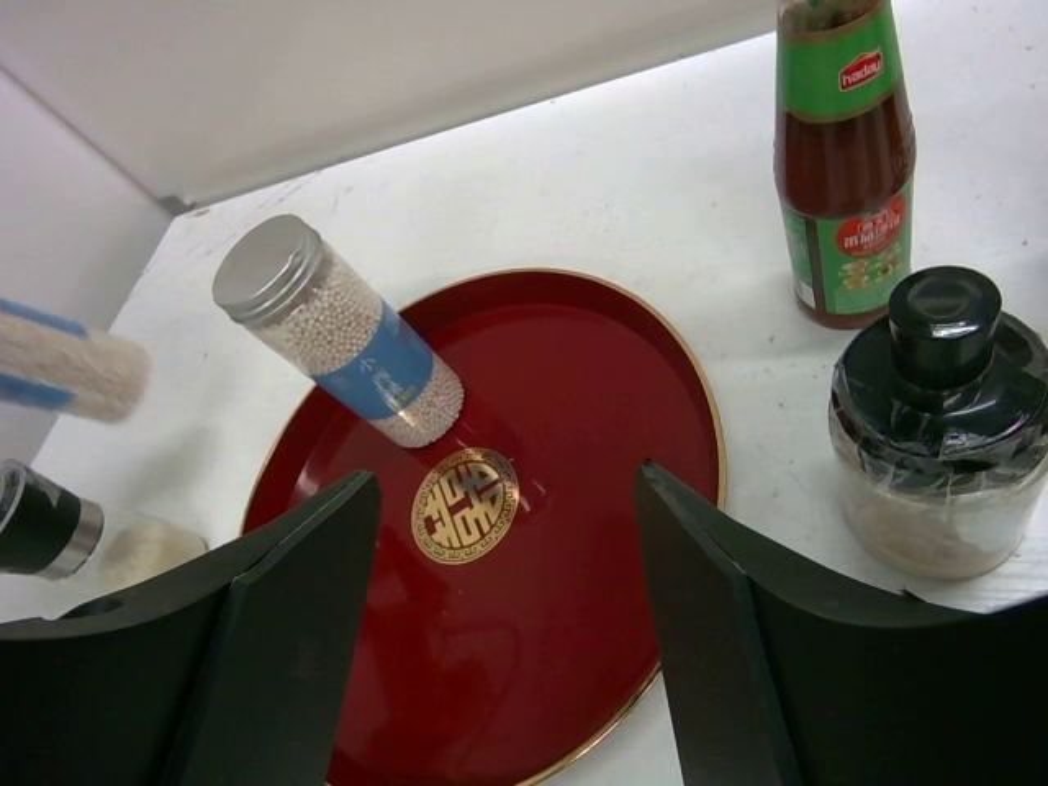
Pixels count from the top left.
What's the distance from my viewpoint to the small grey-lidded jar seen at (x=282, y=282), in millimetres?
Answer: 290 millimetres
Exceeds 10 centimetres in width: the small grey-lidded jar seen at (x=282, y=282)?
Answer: No
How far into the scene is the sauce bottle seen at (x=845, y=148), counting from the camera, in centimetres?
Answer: 23.3 centimetres
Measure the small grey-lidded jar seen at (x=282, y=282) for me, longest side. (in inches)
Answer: 6.1 inches
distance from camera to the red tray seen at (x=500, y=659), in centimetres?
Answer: 31.2 centimetres
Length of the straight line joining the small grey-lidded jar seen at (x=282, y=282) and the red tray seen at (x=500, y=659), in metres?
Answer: 0.205 metres
